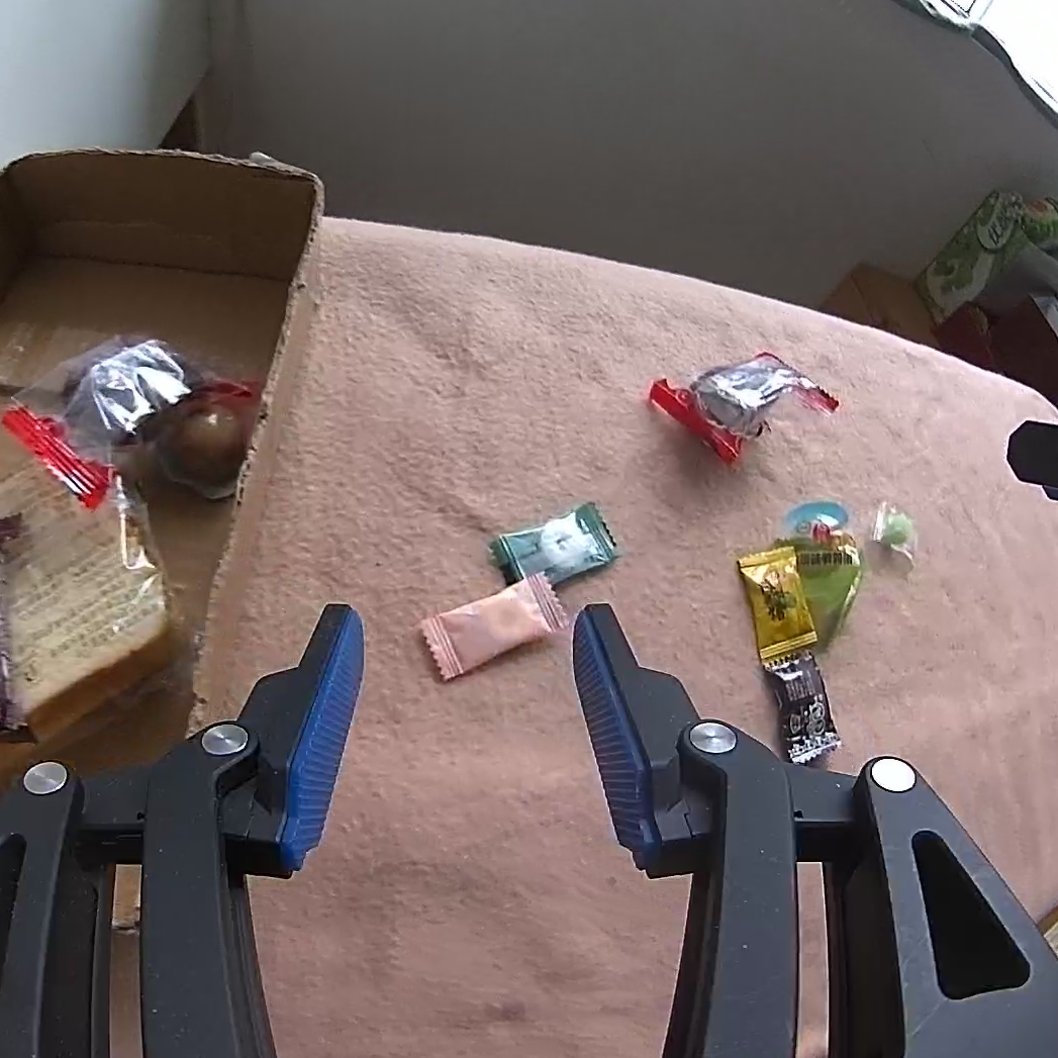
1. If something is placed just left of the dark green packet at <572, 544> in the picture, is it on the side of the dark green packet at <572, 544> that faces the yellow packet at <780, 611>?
No
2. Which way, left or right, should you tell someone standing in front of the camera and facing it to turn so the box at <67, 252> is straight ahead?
Right
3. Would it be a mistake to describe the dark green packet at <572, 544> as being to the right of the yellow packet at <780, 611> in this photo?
Yes
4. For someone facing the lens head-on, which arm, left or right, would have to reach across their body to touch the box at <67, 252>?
Left
